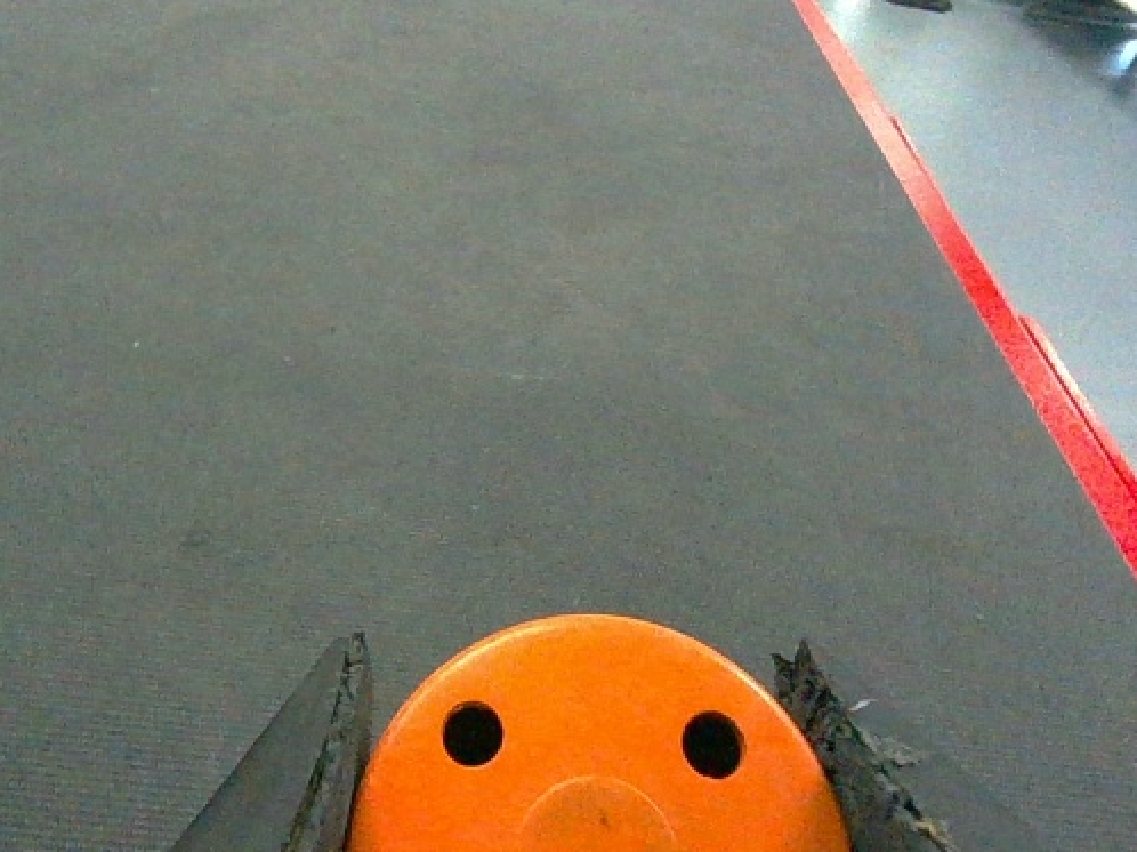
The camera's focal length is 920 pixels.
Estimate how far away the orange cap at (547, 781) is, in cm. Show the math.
Actual size ≈ 4.2 cm
Edges: (364, 781), (825, 781)
Size in the image = 825 - 364 = 461 px
Distance from the camera = focal length · actual size / size in the image = 920 · 4.2 / 461 = 8.4 cm
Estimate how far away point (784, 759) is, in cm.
8.2
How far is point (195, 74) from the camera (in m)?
0.60
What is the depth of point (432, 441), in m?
0.38
